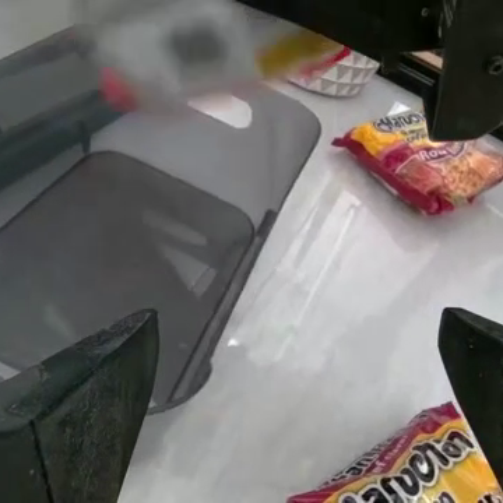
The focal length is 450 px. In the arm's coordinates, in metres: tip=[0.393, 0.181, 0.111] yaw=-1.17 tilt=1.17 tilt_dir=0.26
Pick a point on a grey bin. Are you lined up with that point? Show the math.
Grey bin: pixel (73, 259)
Going straight down, the gripper lands at: (200, 492)
Offset right in the image ≈ -0.079 m
Offset up in the image ≈ 0.104 m
Image right, in the arm's axes = (cos(yaw), sin(yaw)) = (cos(-1.17), sin(-1.17)) = (0.390, -0.921)
Image up, in the arm's axes = (-sin(yaw), cos(yaw)) = (0.921, 0.390)
Move = offset right * image right + offset up * image up = -0.079 * (0.390, -0.921) + 0.104 * (0.921, 0.390) = (0.065, 0.113) m
New position = tip + move = (0.393, 0.181) + (0.065, 0.113) = (0.458, 0.294) m
Distance to move = sqrt(0.065^2 + 0.113^2) = 0.130 m
Lined up (within 0.02 m)? 0.130 >= 0.02, so no
